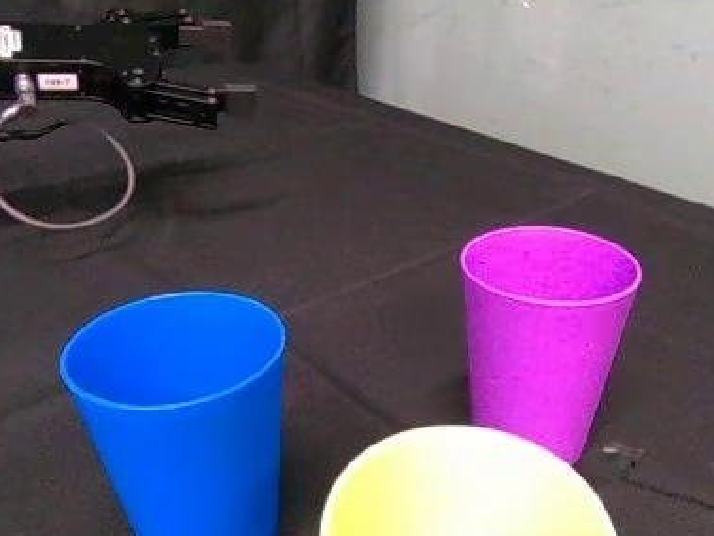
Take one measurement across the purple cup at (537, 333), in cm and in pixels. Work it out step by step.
Real size ≈ 5.4 cm
Opposite edges: (466, 309), (612, 359)
Apparent size = √((612 - 466)² + (359 - 309)²) = 154 px
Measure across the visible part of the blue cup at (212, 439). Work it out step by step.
Real size ≈ 5.3 cm
Opposite edges: (93, 439), (280, 439)
Apparent size = 280 - 93 = 187 px
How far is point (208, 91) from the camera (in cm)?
43.4
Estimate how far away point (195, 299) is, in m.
0.24
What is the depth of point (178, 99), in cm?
43.2
